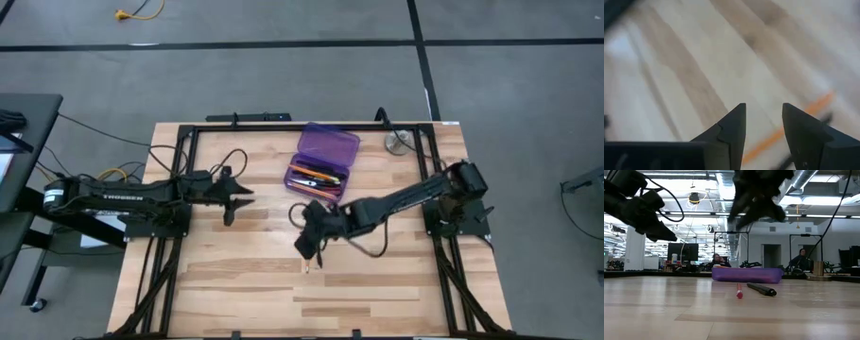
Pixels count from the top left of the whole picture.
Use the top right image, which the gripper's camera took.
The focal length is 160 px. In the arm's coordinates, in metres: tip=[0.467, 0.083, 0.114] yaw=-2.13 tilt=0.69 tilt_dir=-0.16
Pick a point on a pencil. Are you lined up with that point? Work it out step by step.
Pencil: at (774, 138)
Spot straight below the gripper: (785, 117)
Offset right in the picture ≈ -0.016 m
Offset up in the picture ≈ -0.027 m
Picture right, in the arm's axes = (cos(yaw), sin(yaw)) = (cos(-2.13), sin(-2.13)) = (-0.531, -0.848)
Picture up, in the arm's axes = (-sin(yaw), cos(yaw)) = (0.848, -0.531)
Move = offset right · picture right + offset up · picture up = -0.016 · (-0.531, -0.848) + (-0.027) · (0.848, -0.531) = (-0.014, 0.028) m
New position = tip + move = (0.467, 0.083) + (-0.014, 0.028) = (0.453, 0.111) m
Length of the move = √((-0.014)² + 0.028²) = 0.031 m
Lined up (within 0.02 m)? 0.031 ≥ 0.02, so no
